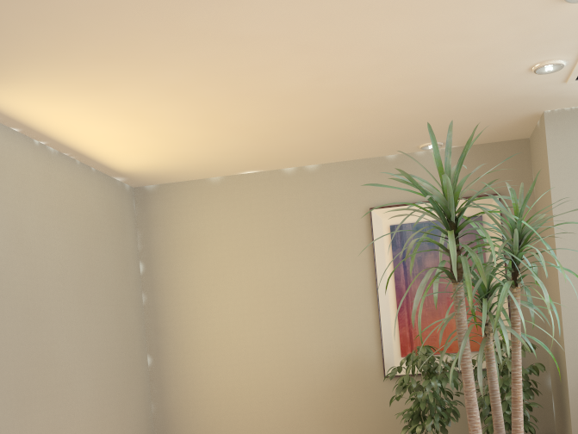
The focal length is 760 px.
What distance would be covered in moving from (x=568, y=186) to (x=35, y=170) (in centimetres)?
448

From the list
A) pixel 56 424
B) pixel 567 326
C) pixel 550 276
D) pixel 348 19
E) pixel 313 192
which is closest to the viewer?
pixel 348 19

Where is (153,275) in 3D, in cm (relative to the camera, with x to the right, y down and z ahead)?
(-146, 63, 822)

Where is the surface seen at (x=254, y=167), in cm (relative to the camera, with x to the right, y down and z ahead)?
(-35, -50, 796)

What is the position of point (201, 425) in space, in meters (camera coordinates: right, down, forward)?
(-0.94, 2.22, 7.89)

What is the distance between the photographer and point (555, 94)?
635 cm

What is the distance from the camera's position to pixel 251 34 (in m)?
4.67

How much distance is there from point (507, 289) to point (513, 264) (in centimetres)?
19

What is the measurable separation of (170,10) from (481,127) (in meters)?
3.79

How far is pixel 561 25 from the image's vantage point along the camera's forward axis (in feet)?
16.2

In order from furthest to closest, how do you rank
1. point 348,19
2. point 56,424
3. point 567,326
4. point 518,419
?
point 567,326 → point 56,424 → point 348,19 → point 518,419

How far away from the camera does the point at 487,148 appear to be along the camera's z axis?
7.79 m

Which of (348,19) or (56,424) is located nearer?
(348,19)

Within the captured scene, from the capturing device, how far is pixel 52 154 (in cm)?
664

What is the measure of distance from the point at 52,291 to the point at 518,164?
461 centimetres

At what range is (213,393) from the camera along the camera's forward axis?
26.0 feet

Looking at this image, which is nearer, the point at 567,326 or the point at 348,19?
the point at 348,19

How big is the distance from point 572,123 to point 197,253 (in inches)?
153

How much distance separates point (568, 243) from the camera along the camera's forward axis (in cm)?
661

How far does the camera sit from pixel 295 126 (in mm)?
6613

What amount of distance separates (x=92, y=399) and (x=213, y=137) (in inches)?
100

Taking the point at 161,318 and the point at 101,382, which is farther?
the point at 161,318

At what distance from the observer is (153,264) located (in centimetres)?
824
